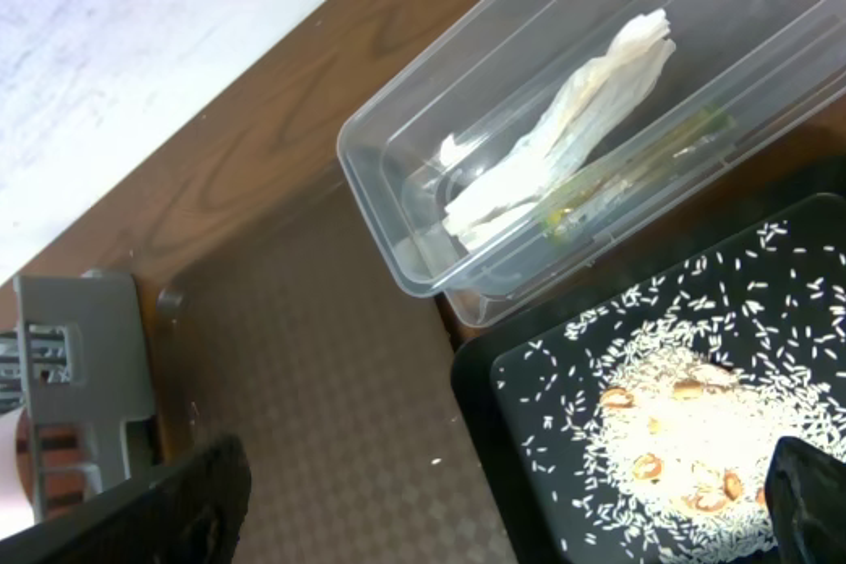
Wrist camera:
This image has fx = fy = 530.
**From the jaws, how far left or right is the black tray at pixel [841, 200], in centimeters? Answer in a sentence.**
Laterally, the black tray lies away from the gripper tips by 19.3 cm to the right.

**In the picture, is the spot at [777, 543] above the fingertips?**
No.

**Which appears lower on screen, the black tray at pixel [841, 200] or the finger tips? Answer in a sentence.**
The finger tips are lower in the camera image.

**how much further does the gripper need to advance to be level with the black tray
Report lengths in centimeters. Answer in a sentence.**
The along-axis distance from the fingertips to the black tray works out to 22.1 cm.

